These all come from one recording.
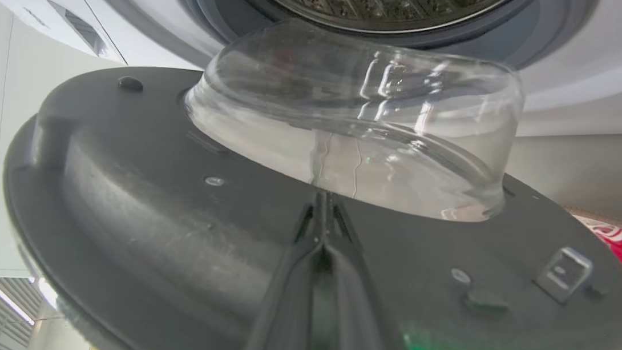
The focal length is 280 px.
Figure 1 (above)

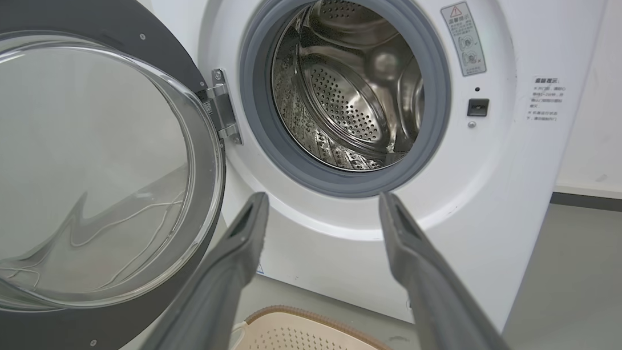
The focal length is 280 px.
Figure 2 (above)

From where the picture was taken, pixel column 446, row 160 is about 15.7 inches away.
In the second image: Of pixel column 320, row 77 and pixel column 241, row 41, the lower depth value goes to pixel column 241, row 41.
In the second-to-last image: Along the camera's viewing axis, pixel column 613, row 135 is 17.3 inches out.
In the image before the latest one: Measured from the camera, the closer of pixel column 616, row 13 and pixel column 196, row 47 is pixel column 616, row 13.
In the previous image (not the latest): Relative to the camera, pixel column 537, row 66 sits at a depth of 11.0 inches.
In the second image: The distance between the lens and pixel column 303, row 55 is 32.3 inches.
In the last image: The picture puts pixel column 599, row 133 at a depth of 29.3 inches.
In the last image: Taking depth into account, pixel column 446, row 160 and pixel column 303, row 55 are 22.6 inches apart.
